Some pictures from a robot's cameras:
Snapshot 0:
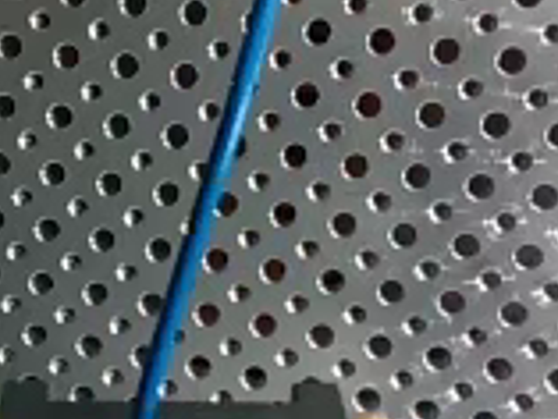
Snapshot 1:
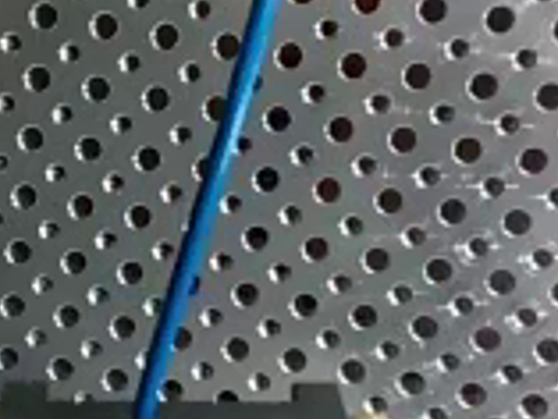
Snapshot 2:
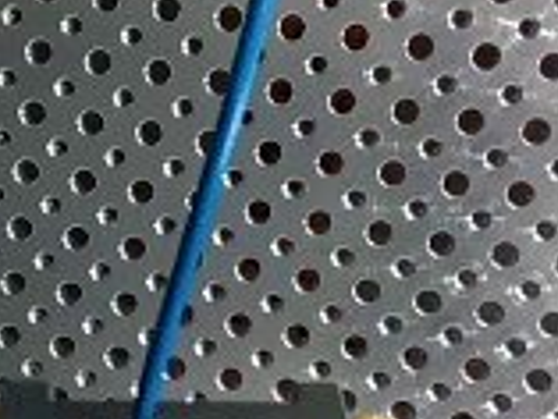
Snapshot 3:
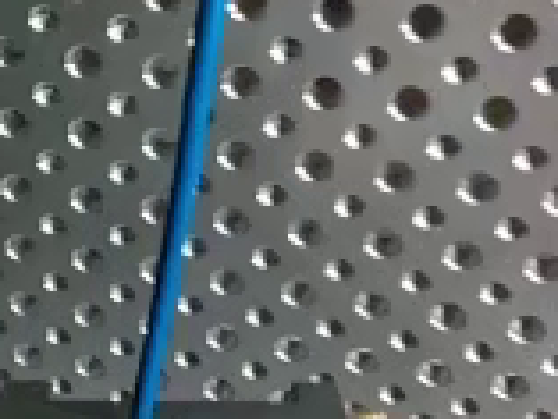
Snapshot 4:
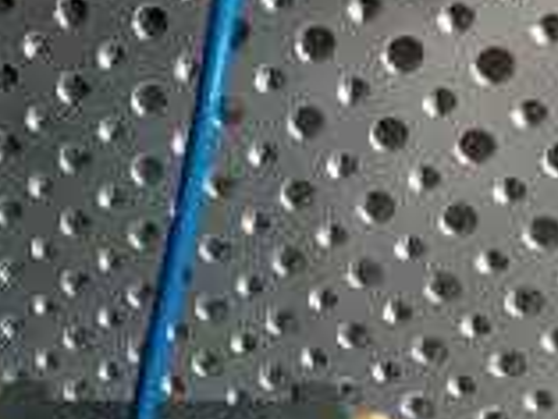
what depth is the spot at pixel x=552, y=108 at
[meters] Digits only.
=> 0.256
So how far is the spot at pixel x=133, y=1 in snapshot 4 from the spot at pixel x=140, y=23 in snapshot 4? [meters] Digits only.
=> 0.006
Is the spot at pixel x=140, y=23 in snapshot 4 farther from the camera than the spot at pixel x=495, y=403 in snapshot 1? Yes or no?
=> no
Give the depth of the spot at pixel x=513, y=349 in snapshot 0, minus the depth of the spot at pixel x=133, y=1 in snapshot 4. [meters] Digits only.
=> 0.108
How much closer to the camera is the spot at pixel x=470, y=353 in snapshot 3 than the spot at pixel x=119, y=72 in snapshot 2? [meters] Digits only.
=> 0.049
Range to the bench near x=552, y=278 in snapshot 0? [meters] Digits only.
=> 0.362
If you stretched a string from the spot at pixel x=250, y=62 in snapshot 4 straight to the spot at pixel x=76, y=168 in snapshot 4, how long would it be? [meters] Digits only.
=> 0.059
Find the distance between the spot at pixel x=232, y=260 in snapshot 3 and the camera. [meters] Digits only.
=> 0.293
